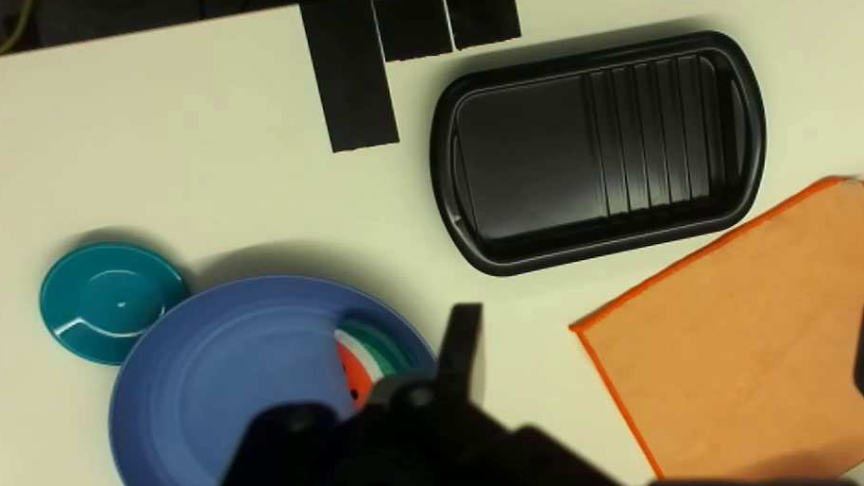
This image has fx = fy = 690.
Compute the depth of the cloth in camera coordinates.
61.2cm or so.

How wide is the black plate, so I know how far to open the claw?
I'd estimate 15.2cm.

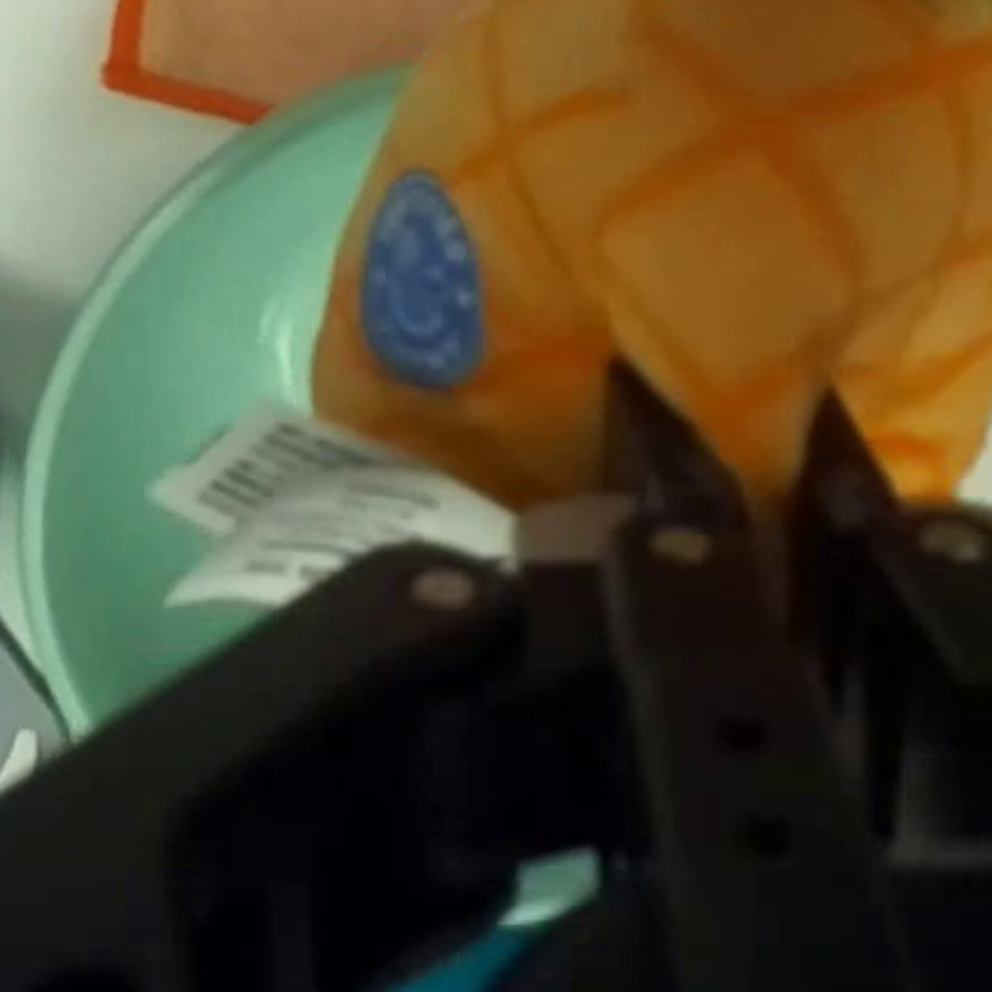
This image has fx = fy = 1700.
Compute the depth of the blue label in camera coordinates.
17.3cm or so.

